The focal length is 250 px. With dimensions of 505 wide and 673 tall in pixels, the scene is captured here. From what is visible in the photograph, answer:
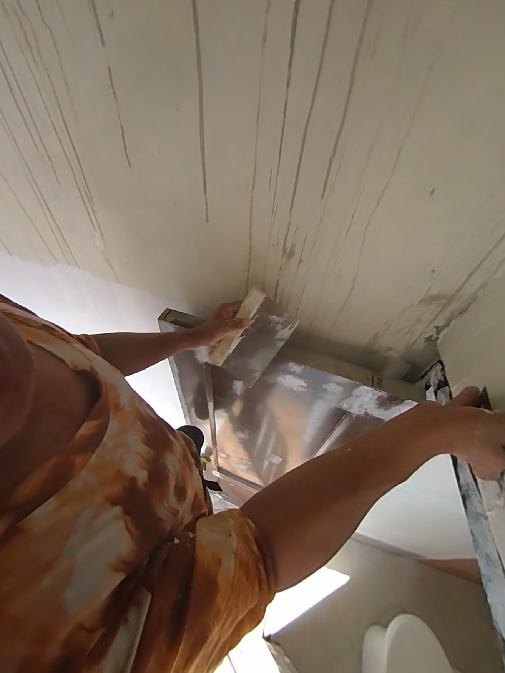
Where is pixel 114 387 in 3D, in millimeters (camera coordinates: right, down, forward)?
(-167, 61, 301)

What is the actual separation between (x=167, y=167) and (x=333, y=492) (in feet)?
1.80

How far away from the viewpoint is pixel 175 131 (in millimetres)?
394

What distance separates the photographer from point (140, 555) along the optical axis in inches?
6.76

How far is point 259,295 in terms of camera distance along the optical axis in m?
0.48

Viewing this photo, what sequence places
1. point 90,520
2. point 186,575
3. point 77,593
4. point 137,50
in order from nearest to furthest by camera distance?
point 77,593
point 90,520
point 186,575
point 137,50

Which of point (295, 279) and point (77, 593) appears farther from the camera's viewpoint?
point (295, 279)

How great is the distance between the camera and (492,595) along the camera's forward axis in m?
0.30

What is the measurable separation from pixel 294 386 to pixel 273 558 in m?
0.38

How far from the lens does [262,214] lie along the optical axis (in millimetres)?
446

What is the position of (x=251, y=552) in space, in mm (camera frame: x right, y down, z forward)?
(-1, 205, 236)

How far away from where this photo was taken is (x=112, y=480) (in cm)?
19.5

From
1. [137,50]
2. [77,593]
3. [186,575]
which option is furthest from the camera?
[137,50]

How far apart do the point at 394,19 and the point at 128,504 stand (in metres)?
0.53

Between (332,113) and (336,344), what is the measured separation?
440 mm

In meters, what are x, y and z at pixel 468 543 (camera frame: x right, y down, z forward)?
(1.142, 1.094, 1.310)

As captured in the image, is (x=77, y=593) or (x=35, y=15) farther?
(x=35, y=15)

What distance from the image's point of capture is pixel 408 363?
1.952 feet

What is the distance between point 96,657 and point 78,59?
2.117ft

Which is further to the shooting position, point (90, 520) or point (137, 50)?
point (137, 50)

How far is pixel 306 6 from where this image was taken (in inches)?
10.76

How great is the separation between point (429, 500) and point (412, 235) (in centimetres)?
150.6

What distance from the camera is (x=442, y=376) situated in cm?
49.4
